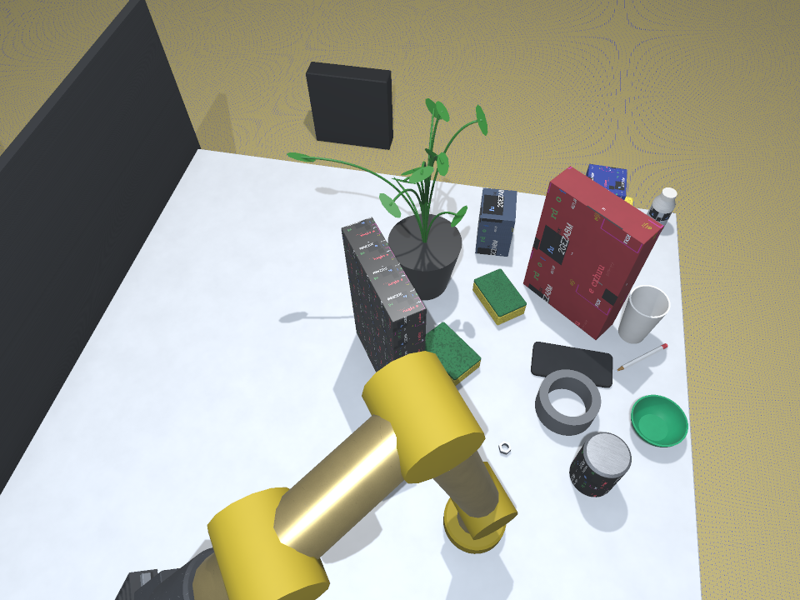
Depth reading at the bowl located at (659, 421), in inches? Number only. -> 42.4
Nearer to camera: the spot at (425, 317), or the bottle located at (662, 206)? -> spot at (425, 317)
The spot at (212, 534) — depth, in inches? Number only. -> 19.1
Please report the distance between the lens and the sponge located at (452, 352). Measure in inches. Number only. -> 44.4
